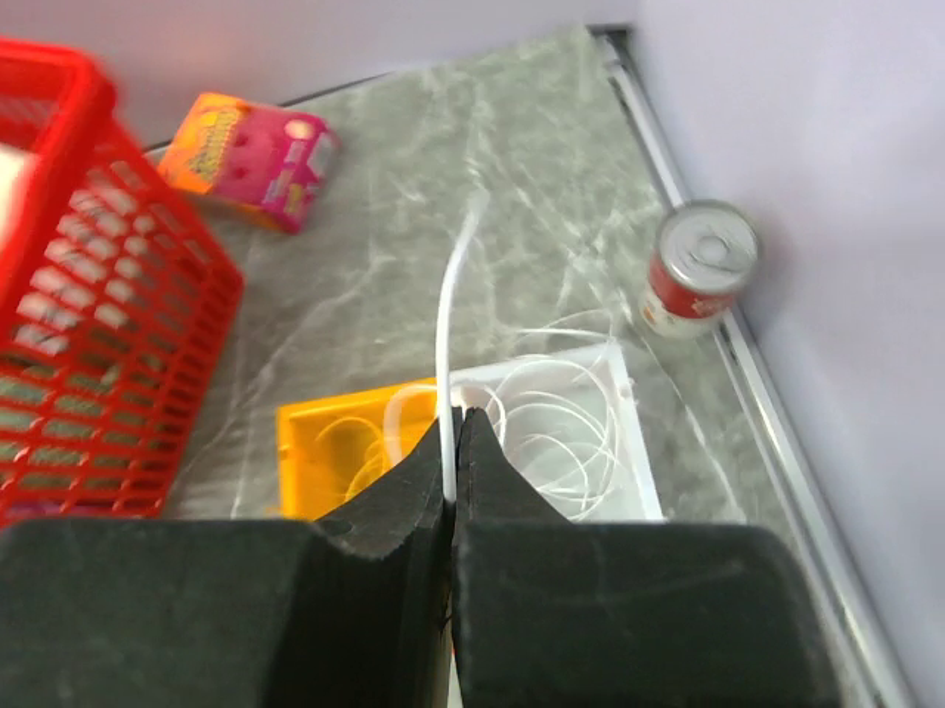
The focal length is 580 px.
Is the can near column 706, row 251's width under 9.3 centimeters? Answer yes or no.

Yes.

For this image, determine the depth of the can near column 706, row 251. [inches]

14.9

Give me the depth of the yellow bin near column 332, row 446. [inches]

17.5

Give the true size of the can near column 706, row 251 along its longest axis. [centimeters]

10.3

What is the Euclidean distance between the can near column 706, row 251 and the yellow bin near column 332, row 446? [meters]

0.303

